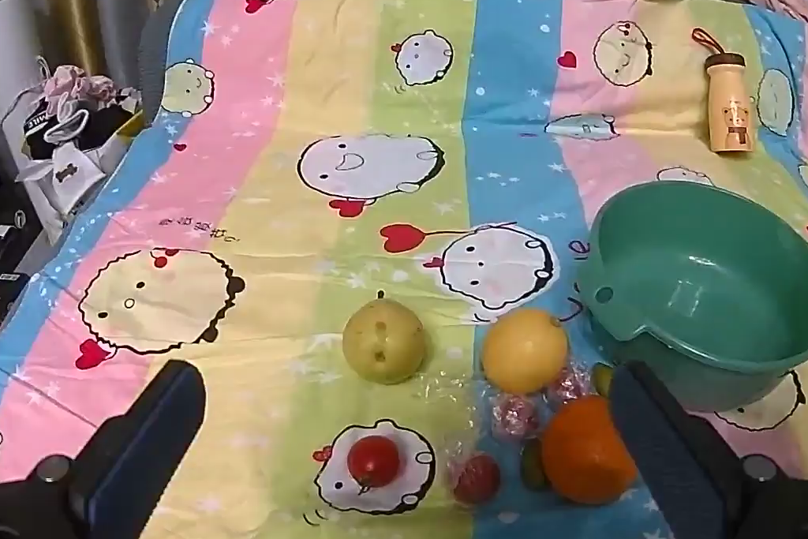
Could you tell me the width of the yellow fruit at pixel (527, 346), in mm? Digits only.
55
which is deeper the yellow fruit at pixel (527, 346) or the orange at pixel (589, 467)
yellow fruit
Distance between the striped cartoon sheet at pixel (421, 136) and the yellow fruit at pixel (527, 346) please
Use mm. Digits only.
393
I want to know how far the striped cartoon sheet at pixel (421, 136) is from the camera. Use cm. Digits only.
61.9
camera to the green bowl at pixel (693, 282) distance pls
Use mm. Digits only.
380
